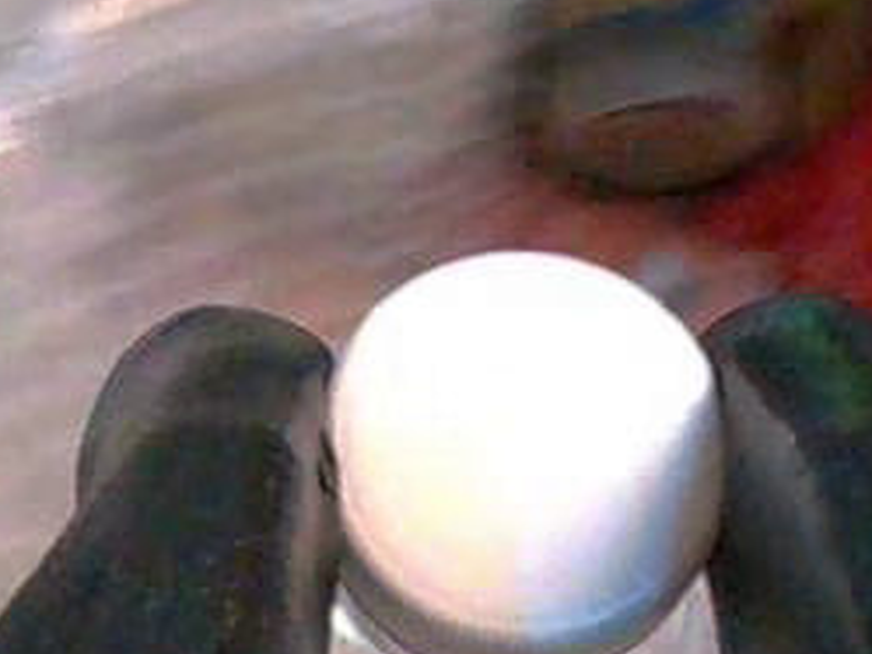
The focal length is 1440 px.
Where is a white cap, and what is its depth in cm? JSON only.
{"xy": [523, 403], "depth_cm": 8.9}
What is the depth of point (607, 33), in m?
0.459
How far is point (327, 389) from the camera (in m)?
0.093
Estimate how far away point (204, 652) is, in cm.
6.5
